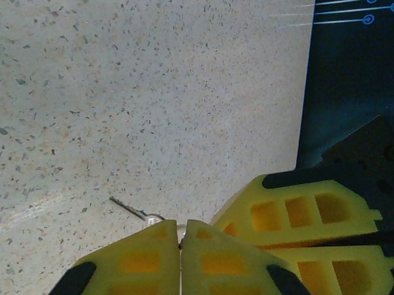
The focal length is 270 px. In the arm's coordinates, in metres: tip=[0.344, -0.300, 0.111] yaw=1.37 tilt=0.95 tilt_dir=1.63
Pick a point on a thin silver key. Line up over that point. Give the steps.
Thin silver key: at (128, 207)
Spot straight below the gripper: (43, 172)
Gap right in the image: about 0.061 m
Gap up in the image: about -0.051 m
Image right, in the arm's axes = (cos(yaw), sin(yaw)) = (cos(1.37), sin(1.37)) = (0.199, 0.980)
Image up, in the arm's axes = (-sin(yaw), cos(yaw)) = (-0.980, 0.199)
Move = gap right * image right + gap up * image up = 0.061 * (0.199, 0.980) + (-0.051) * (-0.980, 0.199) = (0.062, 0.050) m
Target = tip + move = (0.344, -0.300) + (0.062, 0.050) = (0.406, -0.250) m
Length of the move = sqrt(0.062^2 + 0.050^2) = 0.080 m
Lined up before the move (within 0.02 m)? 0.080 >= 0.02, so no
